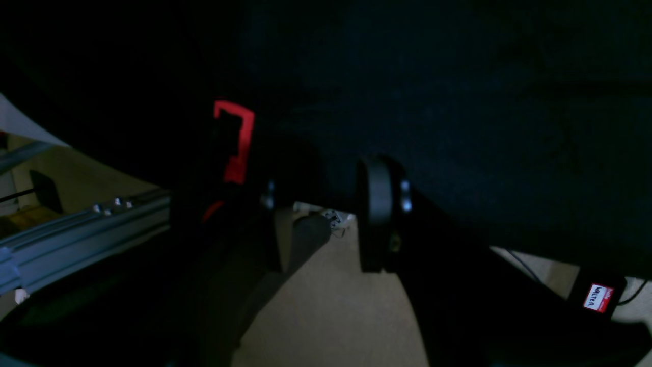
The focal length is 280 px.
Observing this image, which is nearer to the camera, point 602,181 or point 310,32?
point 602,181

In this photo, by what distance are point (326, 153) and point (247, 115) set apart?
6.1 cm

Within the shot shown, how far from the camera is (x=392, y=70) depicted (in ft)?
0.452

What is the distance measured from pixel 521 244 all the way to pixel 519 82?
0.075 metres

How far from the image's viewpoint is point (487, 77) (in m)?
0.120

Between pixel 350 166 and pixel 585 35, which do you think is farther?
pixel 350 166

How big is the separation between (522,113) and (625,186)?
0.048 meters

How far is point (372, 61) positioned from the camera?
0.463 ft

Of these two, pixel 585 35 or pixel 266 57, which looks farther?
pixel 266 57

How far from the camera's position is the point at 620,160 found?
0.348ft

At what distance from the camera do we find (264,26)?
16.3cm

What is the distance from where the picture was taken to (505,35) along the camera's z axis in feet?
0.369

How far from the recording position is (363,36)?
0.457ft

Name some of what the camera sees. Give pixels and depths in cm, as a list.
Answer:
- aluminium rail (77, 229): 36.7 cm

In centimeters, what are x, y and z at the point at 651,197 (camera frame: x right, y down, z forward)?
(12.4, 0.4, 10.5)

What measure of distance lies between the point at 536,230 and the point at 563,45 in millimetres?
78

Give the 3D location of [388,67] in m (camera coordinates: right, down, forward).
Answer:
(0.029, -0.060, 0.138)

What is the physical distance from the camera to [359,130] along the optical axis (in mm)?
155
